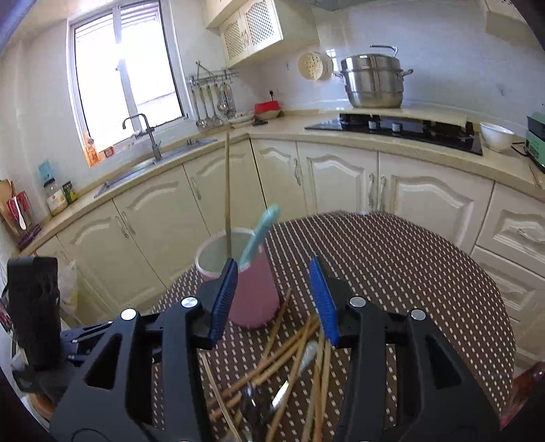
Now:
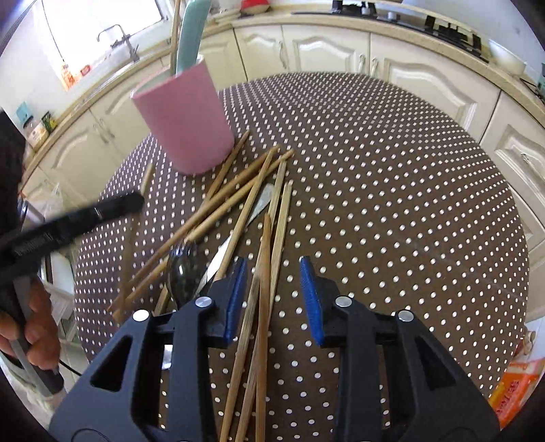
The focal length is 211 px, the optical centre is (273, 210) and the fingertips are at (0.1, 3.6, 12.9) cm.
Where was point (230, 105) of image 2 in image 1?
[270, 260]
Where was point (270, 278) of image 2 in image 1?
[320, 403]
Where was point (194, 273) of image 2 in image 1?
[261, 403]
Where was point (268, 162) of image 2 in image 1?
[310, 324]
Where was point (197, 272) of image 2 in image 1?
[264, 403]
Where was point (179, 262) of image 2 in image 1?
[250, 397]
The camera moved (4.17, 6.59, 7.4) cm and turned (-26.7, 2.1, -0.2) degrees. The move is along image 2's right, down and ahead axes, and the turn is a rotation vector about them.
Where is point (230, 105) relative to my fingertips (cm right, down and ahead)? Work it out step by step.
Same point in image 1: (270, 260)
Lens distortion: too large to triangulate
Depth by eye ≈ 28.0 cm
Right of the camera ≈ -6.4 cm
Down from the camera ≈ -15.5 cm
From the fingertips = (right, down, depth) - fingertips = (-6.4, -15.5, 28.0) - (0.1, 3.6, 12.9) = (-6.5, -19.1, 15.1) cm
Would the fingertips close on that exact spot? no
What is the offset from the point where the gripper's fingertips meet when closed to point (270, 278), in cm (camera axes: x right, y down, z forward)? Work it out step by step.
Same point in image 1: (320, 403)
Lens distortion: too large to triangulate
Depth by eye ≈ 13.7 cm
Right of the camera ≈ -0.2 cm
Down from the camera ≈ 4.6 cm
From the fingertips = (right, down, depth) - fingertips = (-0.2, 4.6, 13.7) - (0.1, 3.6, 12.9) = (-0.3, 1.0, 0.8) cm
Would the fingertips close on that exact spot? maybe
